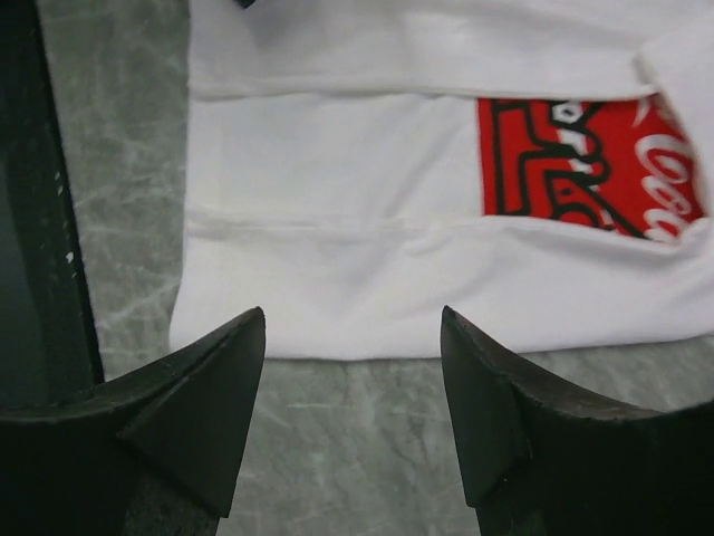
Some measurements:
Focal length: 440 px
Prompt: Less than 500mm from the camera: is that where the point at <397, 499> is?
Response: yes

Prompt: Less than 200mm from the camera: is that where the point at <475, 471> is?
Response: yes

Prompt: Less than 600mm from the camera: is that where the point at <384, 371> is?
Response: yes

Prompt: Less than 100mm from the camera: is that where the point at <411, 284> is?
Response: no

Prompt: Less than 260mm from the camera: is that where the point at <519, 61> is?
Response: no

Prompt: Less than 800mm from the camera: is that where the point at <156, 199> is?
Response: yes

